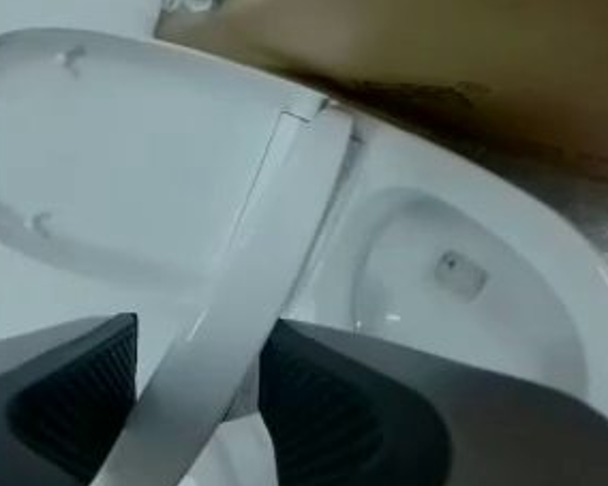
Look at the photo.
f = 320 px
Operator: Point to the lid.
Robot: (103, 144)
Operator: Where in the image do you see the seat, and how far from the camera (in centimeters)?
Robot: (369, 264), 57.7 centimeters
